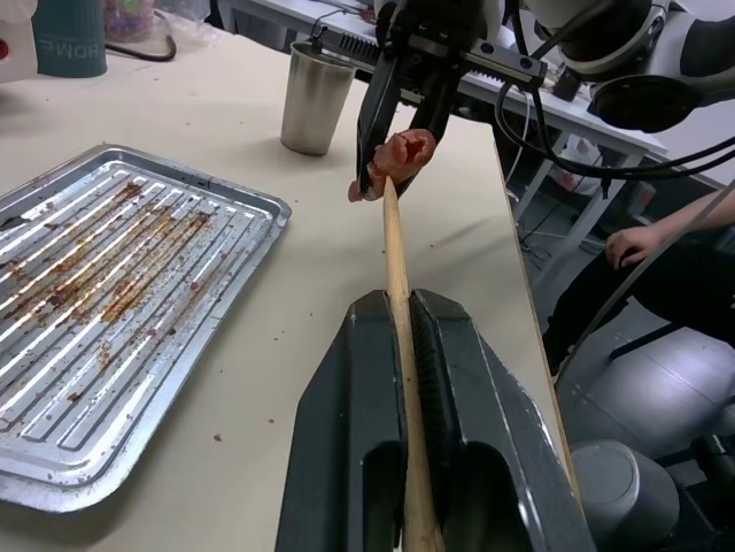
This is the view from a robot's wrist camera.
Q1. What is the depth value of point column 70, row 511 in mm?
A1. 135 mm

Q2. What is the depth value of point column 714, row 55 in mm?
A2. 270 mm

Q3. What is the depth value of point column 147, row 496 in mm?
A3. 155 mm

